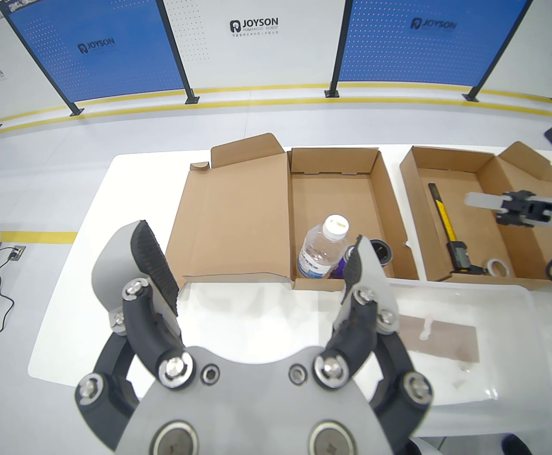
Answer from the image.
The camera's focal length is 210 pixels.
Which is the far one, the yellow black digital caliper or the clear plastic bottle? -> The yellow black digital caliper, by depth.
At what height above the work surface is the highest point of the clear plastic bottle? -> Its top is 182 millimeters up.
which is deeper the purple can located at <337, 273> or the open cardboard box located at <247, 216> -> Farther: the open cardboard box
